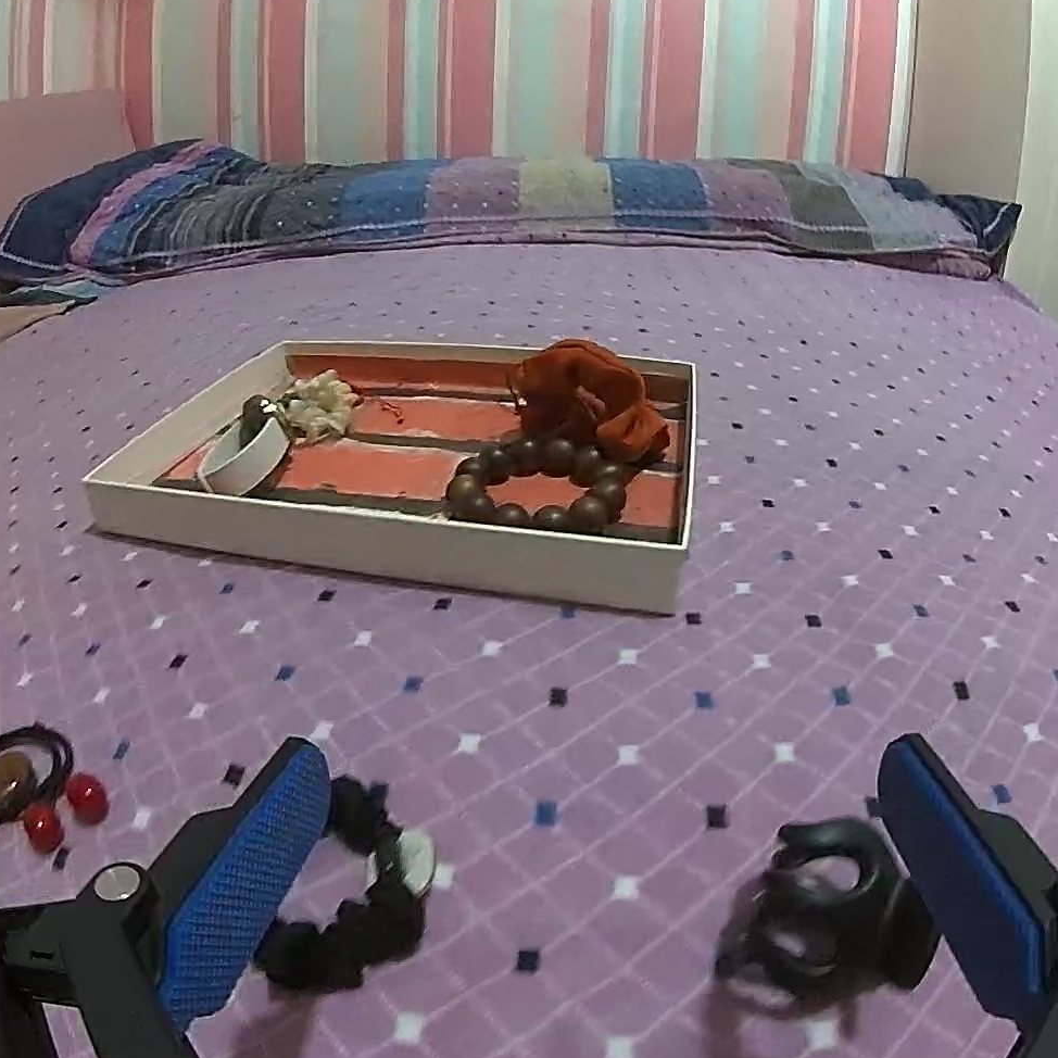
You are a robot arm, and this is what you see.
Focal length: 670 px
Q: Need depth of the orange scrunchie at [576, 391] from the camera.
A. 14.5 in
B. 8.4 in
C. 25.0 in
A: A
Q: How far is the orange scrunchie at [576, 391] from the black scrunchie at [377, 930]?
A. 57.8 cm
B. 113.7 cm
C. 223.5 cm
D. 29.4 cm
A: D
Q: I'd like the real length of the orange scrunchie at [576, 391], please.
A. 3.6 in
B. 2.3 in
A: A
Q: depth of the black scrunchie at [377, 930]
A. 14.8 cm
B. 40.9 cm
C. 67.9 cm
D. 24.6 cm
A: A
